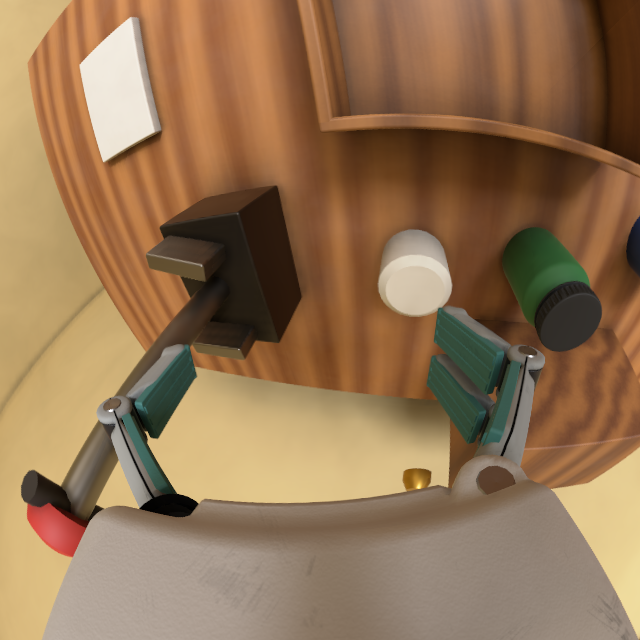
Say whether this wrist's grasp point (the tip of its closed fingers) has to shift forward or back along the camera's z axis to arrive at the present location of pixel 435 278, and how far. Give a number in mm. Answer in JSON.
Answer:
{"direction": "forward", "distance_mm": 50}

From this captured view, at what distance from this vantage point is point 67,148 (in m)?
0.210

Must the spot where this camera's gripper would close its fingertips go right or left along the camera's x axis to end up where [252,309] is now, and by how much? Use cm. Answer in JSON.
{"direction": "left", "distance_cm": 5.1}

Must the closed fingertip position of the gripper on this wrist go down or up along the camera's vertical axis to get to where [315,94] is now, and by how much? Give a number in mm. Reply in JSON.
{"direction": "up", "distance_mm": 129}

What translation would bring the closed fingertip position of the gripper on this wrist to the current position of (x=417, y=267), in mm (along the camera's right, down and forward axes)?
(70, -53, 48)

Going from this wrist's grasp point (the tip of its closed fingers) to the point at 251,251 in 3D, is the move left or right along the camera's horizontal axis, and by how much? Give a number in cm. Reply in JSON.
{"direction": "left", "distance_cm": 4.4}

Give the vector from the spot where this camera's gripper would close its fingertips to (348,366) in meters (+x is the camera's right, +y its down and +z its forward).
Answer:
(0.040, 0.042, 0.218)

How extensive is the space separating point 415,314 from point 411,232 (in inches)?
2.60

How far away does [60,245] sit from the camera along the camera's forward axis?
2.887 ft

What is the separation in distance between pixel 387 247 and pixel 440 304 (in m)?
0.062

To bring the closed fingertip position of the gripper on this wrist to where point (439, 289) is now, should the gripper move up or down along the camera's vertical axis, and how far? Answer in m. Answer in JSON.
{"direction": "up", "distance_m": 0.039}

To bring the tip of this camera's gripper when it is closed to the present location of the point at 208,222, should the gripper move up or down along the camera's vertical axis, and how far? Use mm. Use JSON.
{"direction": "up", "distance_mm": 85}

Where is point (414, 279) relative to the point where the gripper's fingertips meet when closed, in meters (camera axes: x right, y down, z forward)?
(0.070, -0.046, 0.055)

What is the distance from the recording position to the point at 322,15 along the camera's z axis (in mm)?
81

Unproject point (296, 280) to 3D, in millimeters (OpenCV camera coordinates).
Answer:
(-23, -39, 267)

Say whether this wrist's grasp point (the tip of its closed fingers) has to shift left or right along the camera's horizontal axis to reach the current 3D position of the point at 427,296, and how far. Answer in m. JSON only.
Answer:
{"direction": "right", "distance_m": 0.082}

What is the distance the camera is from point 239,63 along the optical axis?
0.142 meters

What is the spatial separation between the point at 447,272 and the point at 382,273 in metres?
0.047

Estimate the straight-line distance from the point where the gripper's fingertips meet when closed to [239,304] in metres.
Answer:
0.113

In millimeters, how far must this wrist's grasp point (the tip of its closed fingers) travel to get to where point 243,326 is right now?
119
